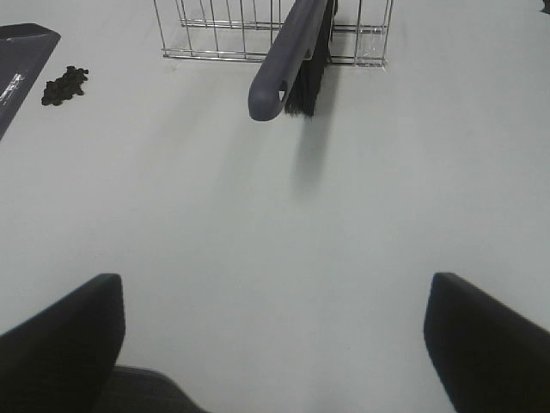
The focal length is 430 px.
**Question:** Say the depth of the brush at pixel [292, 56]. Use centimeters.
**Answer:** 37.0

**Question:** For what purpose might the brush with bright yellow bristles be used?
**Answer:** The bristles are black, not yellow.

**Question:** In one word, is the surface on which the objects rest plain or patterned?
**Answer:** Plain

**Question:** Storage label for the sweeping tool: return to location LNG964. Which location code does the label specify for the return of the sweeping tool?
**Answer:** LNG964

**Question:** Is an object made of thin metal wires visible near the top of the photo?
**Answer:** Yes, it is visible.

